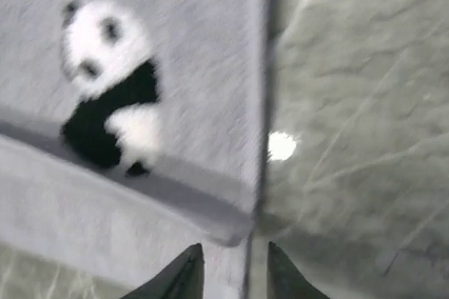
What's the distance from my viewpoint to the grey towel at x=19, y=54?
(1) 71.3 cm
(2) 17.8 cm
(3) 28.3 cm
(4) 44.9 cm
2
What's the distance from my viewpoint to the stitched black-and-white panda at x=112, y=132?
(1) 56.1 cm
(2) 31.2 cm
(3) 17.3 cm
3
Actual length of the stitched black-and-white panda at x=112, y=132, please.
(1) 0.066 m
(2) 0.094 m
1
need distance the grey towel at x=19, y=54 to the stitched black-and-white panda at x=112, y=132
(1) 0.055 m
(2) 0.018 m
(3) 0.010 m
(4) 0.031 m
1
